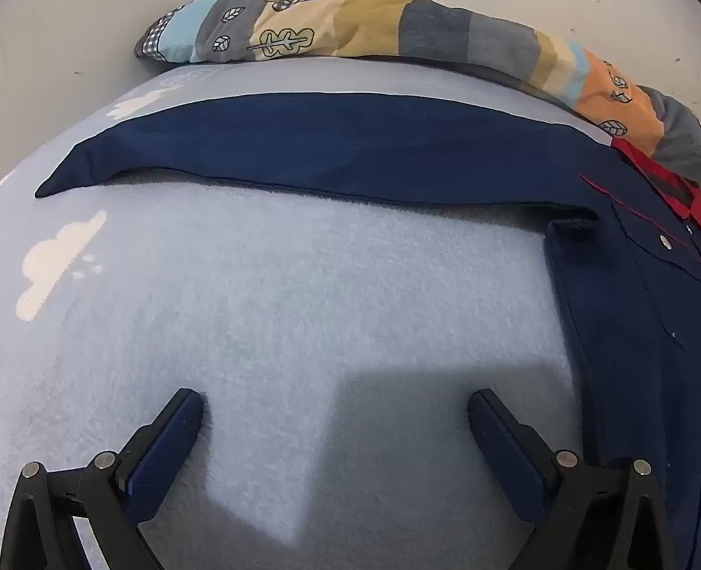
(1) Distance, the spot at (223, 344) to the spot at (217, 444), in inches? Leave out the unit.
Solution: 1.5
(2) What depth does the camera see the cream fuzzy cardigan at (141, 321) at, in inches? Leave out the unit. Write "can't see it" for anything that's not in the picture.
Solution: can't see it
